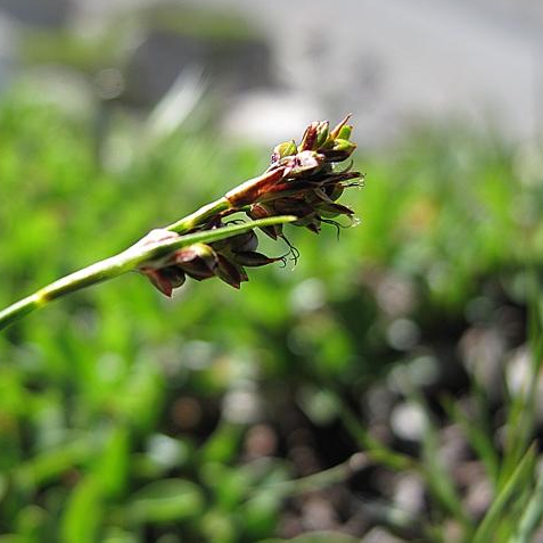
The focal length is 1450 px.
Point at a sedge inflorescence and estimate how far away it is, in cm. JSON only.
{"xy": [262, 198], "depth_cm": 11.3}
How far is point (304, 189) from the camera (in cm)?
11.3
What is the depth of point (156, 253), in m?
0.11
